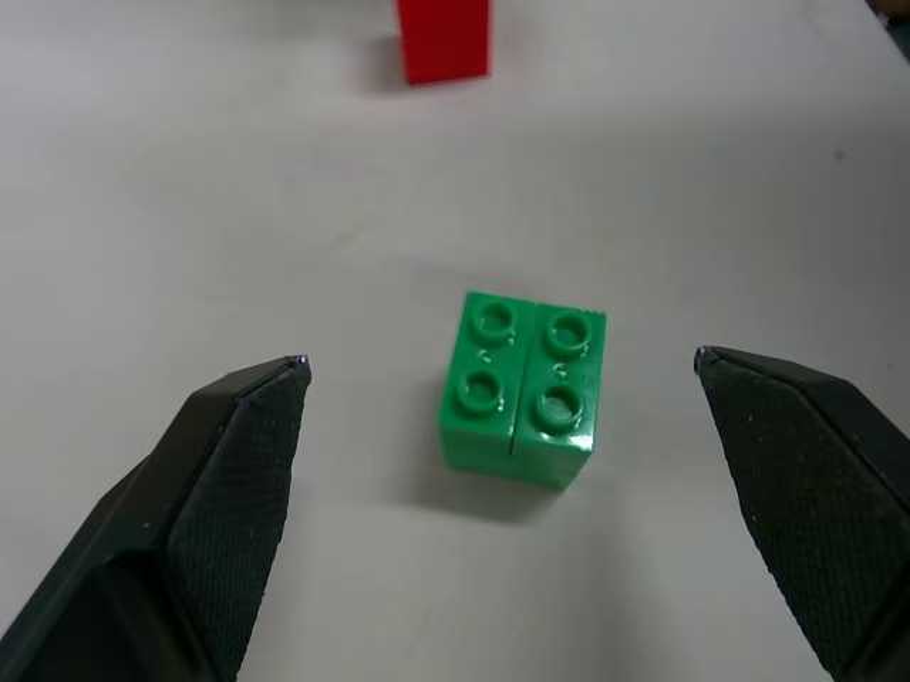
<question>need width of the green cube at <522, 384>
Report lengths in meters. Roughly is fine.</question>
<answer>0.03 metres</answer>
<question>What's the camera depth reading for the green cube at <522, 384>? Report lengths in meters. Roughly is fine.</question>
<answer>About 0.12 metres from the camera.</answer>
